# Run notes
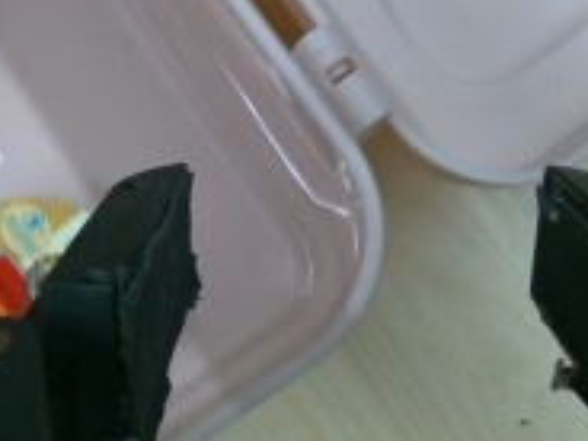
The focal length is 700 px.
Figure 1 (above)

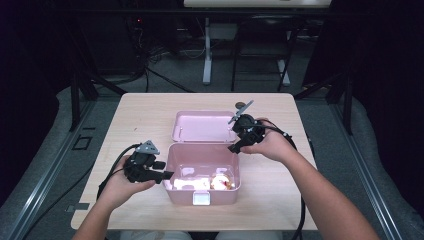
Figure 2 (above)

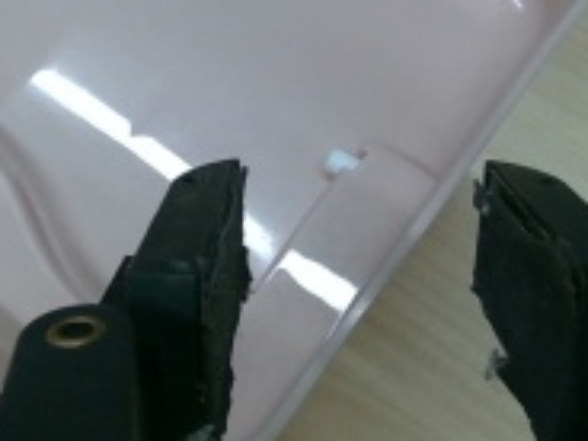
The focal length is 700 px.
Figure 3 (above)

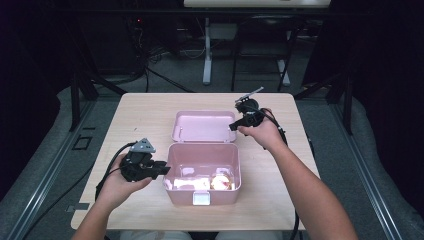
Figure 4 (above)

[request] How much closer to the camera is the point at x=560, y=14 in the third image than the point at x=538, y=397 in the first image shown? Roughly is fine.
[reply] 8 cm
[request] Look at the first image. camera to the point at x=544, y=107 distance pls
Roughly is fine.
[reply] ~15 cm
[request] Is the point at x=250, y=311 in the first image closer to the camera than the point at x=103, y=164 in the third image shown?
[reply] no
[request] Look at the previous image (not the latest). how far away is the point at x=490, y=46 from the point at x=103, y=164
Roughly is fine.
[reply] ~10 cm
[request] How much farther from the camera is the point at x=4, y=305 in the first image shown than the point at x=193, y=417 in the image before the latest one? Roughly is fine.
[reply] 14 cm
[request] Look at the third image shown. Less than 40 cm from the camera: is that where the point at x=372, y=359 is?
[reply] yes
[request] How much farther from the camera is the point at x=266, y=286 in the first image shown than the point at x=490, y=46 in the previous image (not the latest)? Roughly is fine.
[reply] 7 cm
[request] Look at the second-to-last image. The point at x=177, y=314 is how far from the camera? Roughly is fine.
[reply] ~7 cm
